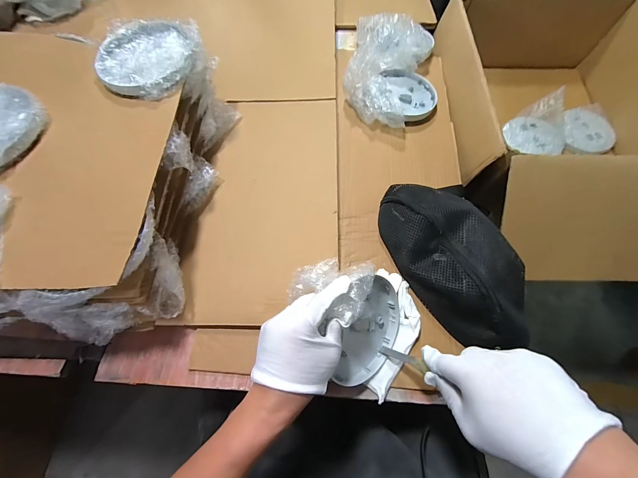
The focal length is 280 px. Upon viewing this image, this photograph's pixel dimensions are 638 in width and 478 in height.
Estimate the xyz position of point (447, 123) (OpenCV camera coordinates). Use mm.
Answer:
(255, -230, 558)

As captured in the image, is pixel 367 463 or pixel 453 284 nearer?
pixel 453 284

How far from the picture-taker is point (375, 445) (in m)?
0.439

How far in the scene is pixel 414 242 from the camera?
0.403 m

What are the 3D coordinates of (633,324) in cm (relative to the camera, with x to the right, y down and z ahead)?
(114.6, 31.3, 102.0)

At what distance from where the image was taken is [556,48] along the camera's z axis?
731mm

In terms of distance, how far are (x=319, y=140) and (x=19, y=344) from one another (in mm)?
468

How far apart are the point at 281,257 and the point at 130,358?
0.245 metres

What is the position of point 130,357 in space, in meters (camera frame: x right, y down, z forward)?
(-0.251, 0.157, 0.373)

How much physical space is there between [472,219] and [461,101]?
27.8 cm

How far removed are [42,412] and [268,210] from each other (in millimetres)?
928

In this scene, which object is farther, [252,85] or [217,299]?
[252,85]

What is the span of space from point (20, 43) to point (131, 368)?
56.3 cm

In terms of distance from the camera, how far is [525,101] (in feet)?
2.420

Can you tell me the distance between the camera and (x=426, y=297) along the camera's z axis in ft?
1.332

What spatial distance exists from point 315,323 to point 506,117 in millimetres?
774

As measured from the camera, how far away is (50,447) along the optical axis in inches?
31.81

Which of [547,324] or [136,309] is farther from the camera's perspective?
[547,324]

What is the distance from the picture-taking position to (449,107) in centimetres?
57.2

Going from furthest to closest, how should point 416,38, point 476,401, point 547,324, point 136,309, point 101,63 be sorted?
point 547,324 > point 416,38 > point 101,63 > point 136,309 > point 476,401

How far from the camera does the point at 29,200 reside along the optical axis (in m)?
0.334

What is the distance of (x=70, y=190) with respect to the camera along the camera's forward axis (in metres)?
0.392

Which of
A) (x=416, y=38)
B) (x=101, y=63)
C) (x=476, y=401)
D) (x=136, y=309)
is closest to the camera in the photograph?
(x=476, y=401)
